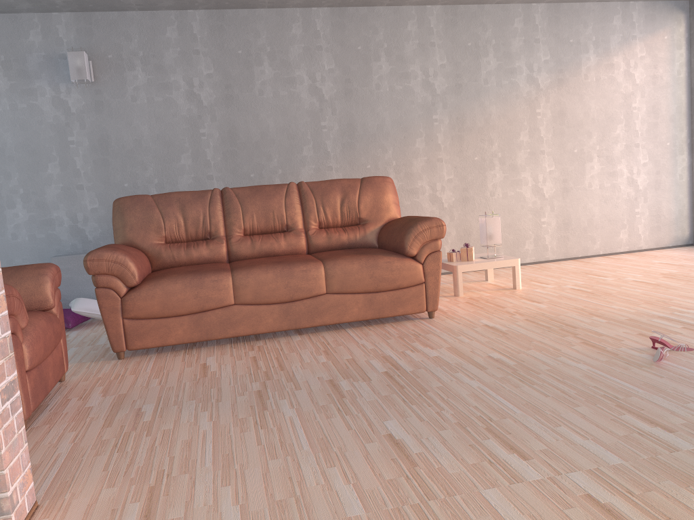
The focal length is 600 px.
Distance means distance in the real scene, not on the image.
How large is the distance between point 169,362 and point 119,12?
3140 millimetres

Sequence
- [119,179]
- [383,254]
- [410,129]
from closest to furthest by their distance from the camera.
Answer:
1. [383,254]
2. [119,179]
3. [410,129]

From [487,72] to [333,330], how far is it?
318 centimetres

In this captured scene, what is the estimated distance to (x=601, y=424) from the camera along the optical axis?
206 cm

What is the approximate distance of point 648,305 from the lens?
375 cm

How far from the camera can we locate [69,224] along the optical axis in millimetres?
4968

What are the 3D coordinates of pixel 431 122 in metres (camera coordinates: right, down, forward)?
(0.78, -1.27, 5.55)

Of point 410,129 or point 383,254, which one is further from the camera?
point 410,129

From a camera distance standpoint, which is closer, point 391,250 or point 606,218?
point 391,250

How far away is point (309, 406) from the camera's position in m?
2.47

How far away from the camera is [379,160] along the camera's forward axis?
548 cm

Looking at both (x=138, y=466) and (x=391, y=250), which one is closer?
(x=138, y=466)

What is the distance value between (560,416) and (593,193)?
14.3 feet

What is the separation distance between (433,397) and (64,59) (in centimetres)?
416

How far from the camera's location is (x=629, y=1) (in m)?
5.85

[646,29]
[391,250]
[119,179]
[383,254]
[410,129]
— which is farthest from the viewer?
[646,29]

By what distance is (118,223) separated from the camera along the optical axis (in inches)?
162

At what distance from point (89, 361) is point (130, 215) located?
3.55 feet

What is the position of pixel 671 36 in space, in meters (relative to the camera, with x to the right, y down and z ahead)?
(3.24, -2.24, 6.00)

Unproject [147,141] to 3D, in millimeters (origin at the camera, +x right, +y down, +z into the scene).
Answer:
(-1673, -997, 5039)

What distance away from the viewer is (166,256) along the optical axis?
4051 millimetres

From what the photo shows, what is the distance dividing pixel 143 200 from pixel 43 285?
1340mm

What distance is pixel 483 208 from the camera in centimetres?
574
